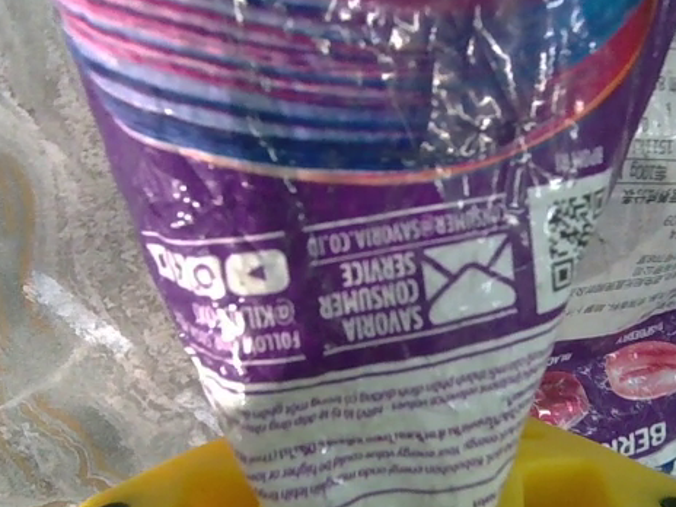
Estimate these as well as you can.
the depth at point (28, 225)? Depth: 0.134 meters.
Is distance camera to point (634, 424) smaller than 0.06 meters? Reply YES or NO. NO
